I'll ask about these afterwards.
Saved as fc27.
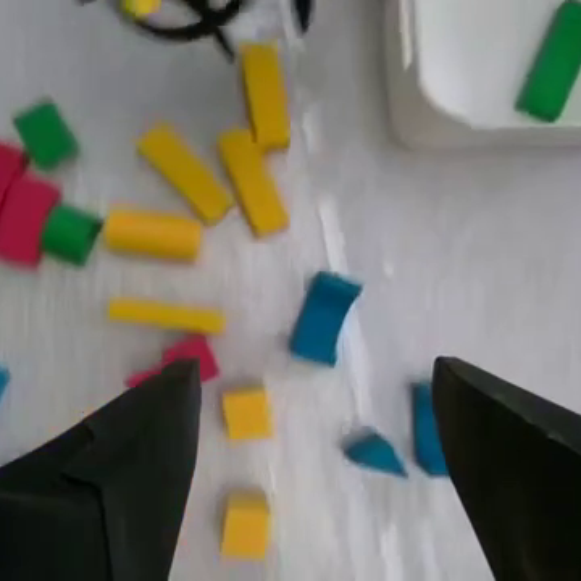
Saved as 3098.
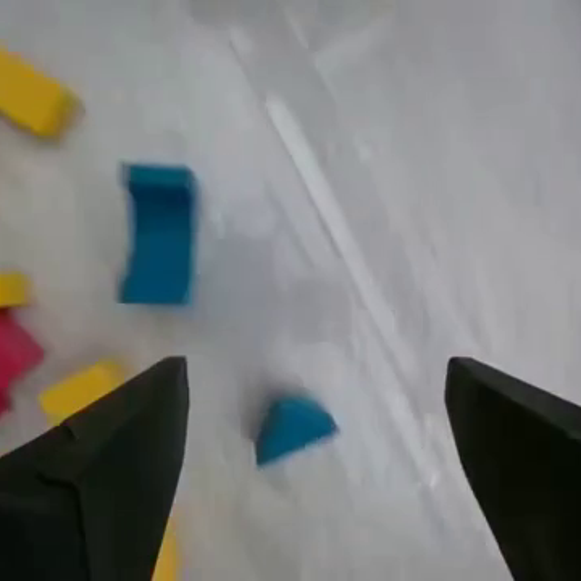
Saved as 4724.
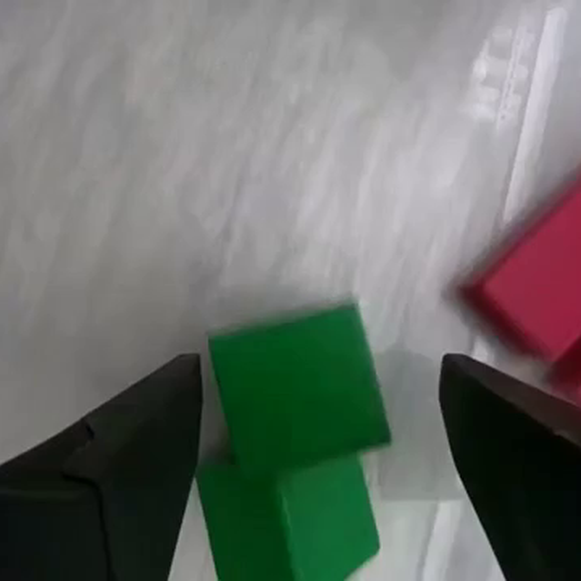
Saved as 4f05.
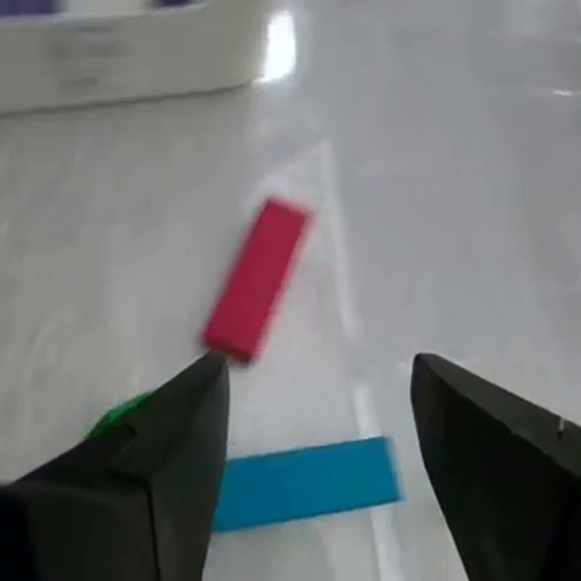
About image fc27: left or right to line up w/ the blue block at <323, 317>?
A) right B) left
A)
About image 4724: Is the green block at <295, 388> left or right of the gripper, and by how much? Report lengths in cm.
Left by 0.4 centimeters
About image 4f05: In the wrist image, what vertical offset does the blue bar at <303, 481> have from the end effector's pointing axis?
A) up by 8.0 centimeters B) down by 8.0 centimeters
B)
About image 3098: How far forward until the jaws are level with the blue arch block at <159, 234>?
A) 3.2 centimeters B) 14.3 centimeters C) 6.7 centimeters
B)
